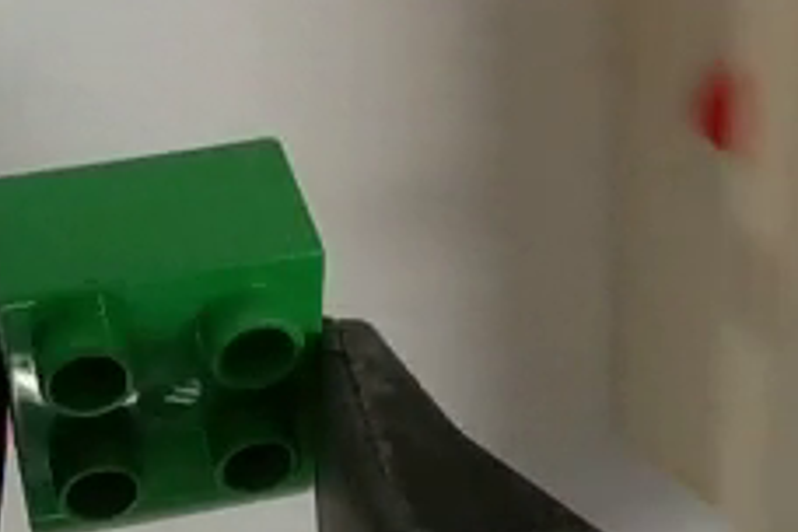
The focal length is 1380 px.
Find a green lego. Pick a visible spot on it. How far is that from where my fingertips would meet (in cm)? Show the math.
Where the fingertips would meet: pixel (162, 346), depth ≈ 14.9 cm
Green lego: pixel (155, 285), depth ≈ 12.5 cm
Ahead = object depth - fingertip depth = 12.5 - 14.9 = -2.4 cm
Right of the fingertips ≈ 0.0 cm
Down from the fingertips ≈ -0.8 cm
Distance = √(ahead² + right² + down²) = √((-2.4)² + 0.0² + (-0.8)²) = 2.5 cm
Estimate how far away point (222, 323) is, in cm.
12.6
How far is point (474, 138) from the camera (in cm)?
29.6
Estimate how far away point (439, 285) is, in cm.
30.4
